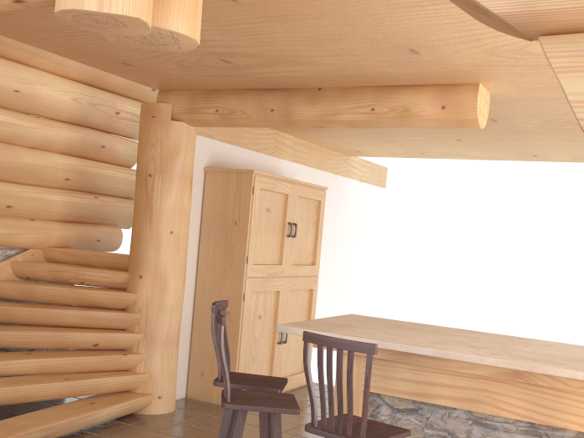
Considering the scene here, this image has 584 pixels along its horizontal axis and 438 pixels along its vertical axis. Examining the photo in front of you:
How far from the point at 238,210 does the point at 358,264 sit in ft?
15.5

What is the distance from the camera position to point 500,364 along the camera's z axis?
3701mm

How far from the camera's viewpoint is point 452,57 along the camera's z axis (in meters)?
4.98

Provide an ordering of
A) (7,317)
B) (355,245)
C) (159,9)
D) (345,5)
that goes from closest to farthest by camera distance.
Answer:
(159,9) < (345,5) < (7,317) < (355,245)

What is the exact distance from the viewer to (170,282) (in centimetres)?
694

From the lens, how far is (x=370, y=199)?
12094 millimetres

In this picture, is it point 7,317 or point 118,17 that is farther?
point 7,317

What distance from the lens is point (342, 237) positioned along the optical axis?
1114cm

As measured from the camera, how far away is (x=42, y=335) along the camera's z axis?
20.8 ft

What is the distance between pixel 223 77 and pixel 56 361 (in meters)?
2.79

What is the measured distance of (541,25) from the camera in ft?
7.71

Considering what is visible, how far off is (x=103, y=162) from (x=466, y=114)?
13.9ft

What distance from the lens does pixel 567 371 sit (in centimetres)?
356

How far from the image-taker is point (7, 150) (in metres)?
6.89

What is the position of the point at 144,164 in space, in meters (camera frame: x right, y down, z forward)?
(-1.38, -0.51, 6.93)

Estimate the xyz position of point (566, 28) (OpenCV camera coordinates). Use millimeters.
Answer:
(837, -581, 2336)

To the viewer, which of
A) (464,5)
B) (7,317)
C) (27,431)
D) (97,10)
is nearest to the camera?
(464,5)

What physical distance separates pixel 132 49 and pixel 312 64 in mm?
1322

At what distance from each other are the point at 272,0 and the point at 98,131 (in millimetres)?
4429

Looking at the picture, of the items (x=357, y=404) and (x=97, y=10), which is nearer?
(x=97, y=10)

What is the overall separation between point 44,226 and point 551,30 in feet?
19.6

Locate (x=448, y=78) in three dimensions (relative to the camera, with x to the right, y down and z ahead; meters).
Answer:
(1.15, -1.04, 5.59)

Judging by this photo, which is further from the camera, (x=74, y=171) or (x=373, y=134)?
(x=373, y=134)
